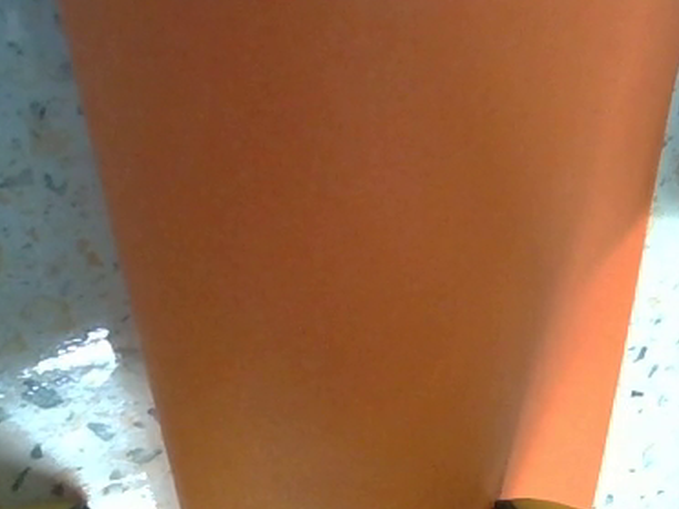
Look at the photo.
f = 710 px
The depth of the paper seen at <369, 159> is 7.9 cm.
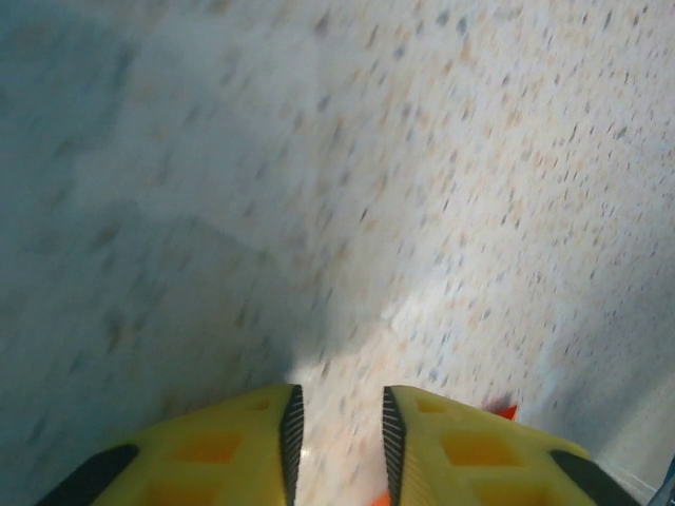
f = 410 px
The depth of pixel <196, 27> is 6.2 cm.
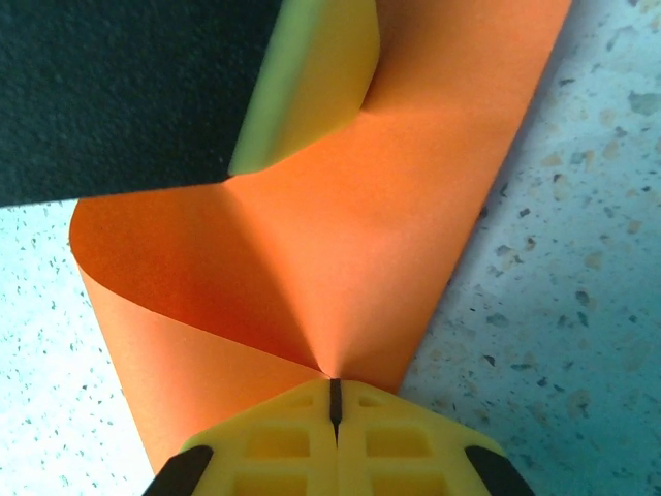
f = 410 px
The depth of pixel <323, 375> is 9.5 cm.
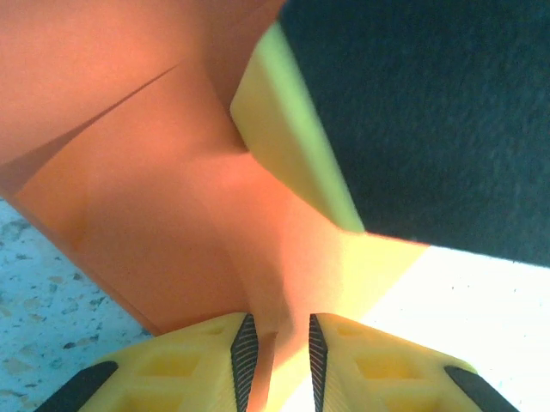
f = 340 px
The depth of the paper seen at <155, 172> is 7.7 cm.
